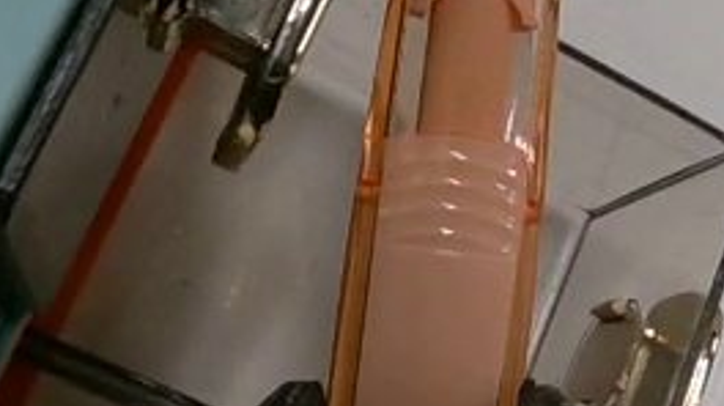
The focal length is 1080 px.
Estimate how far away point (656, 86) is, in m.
0.248
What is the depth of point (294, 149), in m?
0.220
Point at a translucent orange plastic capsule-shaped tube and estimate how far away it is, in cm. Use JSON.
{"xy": [453, 176], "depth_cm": 13.2}
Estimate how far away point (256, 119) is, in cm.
10.5
